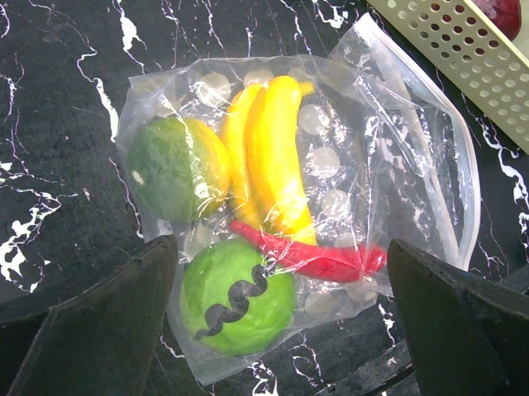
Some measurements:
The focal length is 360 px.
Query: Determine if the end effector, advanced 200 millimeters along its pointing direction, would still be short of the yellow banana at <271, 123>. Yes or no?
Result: no
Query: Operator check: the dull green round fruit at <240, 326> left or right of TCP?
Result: left
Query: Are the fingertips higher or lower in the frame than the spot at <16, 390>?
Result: higher
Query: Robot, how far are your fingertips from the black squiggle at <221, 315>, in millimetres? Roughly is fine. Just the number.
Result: 96
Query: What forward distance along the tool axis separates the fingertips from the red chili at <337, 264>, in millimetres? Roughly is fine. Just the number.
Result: 48
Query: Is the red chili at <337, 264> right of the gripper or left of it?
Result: right
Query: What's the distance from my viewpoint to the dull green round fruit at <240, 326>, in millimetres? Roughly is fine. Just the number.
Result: 222
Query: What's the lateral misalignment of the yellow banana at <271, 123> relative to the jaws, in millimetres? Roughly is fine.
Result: left: 8
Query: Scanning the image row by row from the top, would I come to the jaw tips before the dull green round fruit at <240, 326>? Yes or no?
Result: yes
